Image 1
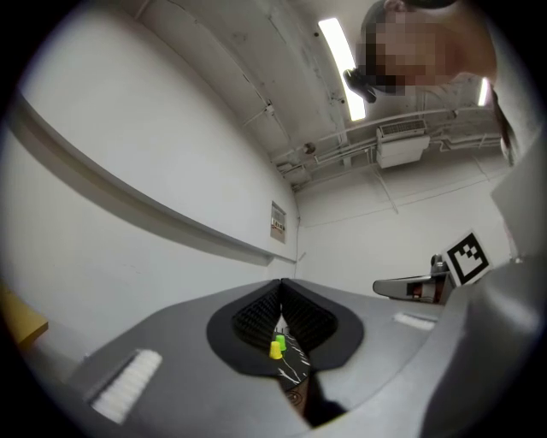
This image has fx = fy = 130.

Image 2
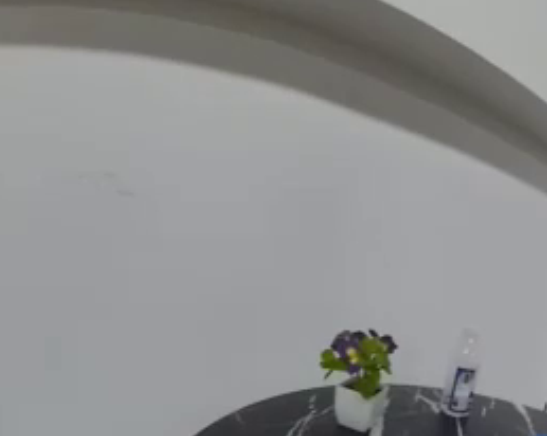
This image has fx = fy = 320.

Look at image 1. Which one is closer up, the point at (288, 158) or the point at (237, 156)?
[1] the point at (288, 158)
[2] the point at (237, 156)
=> [2] the point at (237, 156)
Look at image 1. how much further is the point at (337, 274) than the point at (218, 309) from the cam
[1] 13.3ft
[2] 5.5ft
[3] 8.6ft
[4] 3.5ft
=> [2] 5.5ft
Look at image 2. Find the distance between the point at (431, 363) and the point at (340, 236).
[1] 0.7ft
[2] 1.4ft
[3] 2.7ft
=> [2] 1.4ft
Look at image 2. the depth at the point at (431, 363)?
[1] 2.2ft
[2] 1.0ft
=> [1] 2.2ft
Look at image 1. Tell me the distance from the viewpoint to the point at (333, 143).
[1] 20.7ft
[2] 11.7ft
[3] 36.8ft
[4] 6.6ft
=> [4] 6.6ft
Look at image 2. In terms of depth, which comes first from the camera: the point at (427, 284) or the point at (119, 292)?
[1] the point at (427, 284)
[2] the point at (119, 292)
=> [2] the point at (119, 292)
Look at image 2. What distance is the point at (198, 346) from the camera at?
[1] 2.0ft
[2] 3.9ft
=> [1] 2.0ft
